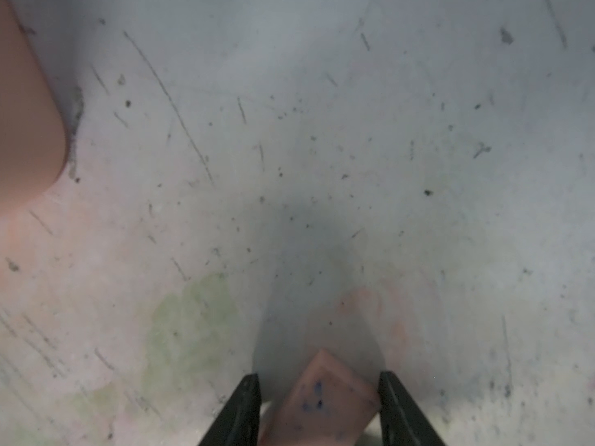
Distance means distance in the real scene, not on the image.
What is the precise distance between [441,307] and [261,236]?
0.065 m

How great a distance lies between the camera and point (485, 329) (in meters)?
0.090

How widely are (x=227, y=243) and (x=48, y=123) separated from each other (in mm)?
61

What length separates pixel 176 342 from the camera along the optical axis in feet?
0.325

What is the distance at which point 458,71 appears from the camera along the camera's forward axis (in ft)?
0.276

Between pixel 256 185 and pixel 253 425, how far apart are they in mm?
71

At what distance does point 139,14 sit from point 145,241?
0.067 metres

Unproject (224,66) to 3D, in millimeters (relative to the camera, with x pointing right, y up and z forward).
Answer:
(-23, 46, 89)

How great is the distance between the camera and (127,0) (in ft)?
0.293

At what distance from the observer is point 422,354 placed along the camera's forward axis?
93mm

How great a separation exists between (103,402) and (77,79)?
10.5cm

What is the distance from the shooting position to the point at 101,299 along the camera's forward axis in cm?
10.0

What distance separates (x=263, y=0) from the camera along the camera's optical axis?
8.7cm

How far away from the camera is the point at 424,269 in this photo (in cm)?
9.0

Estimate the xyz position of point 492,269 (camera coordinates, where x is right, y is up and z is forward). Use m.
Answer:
(0.065, -0.015, 0.088)

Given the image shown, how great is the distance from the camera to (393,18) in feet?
0.277

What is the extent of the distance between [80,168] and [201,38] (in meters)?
0.057

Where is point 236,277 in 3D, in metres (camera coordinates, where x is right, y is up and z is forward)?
(-0.020, -0.018, 0.095)
